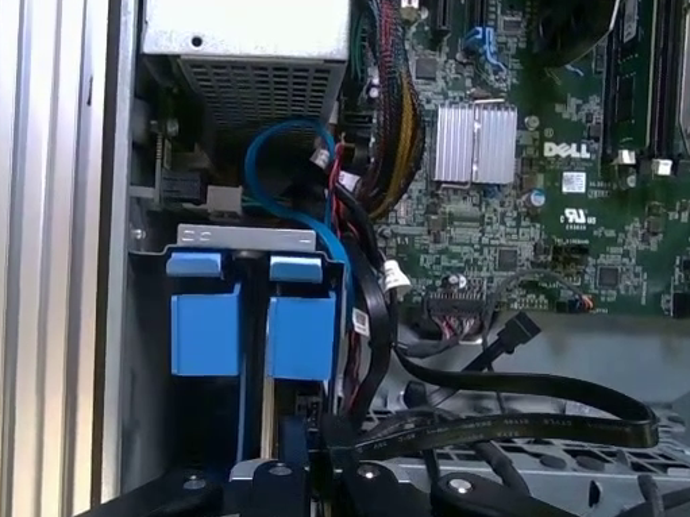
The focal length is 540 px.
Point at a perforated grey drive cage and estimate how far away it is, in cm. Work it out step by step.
Location: (249, 15)
Edge pixels: (143, 36), (347, 36)
Size in the image = 347 - 143 = 204 px
True size ≈ 6.1 cm
Distance = focal length * true size / size in the image = 540 * 6.1 / 204 = 16.1 cm
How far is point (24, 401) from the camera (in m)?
0.33
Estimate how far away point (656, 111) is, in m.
0.28
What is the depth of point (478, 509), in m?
0.10
